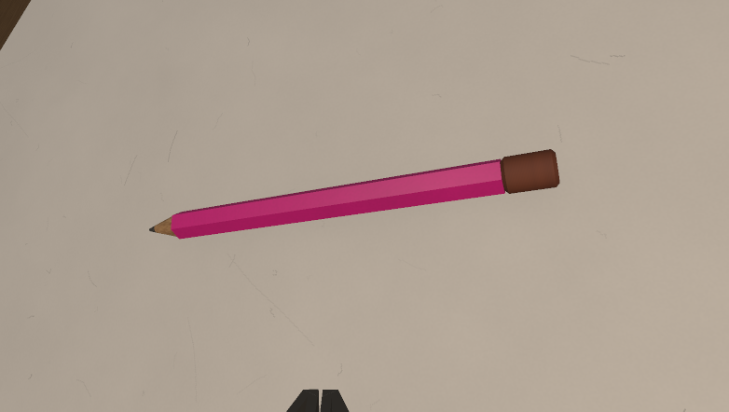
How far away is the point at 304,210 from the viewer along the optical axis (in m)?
0.152

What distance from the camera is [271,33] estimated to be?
191mm

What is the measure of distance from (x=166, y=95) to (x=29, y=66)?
104 millimetres

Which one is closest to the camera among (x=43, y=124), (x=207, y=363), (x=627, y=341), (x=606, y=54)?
(x=627, y=341)

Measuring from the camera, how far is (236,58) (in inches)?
7.67

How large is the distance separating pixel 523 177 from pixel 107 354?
156 mm

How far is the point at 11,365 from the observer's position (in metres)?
0.196

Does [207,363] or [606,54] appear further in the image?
[207,363]

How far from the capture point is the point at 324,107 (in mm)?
172

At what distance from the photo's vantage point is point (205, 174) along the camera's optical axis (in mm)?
184

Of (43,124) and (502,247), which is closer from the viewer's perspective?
(502,247)

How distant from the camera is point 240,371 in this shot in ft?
0.511

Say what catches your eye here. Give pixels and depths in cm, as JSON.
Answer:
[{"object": "pencil", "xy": [372, 196], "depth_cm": 14.4}]

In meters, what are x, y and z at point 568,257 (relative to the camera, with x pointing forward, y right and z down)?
(0.129, 0.053, 0.013)

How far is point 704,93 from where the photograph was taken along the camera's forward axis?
5.00 inches

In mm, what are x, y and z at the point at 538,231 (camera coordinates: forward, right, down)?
(133, 47, 7)

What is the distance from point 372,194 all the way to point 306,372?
0.057 metres

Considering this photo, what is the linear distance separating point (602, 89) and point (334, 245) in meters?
0.089
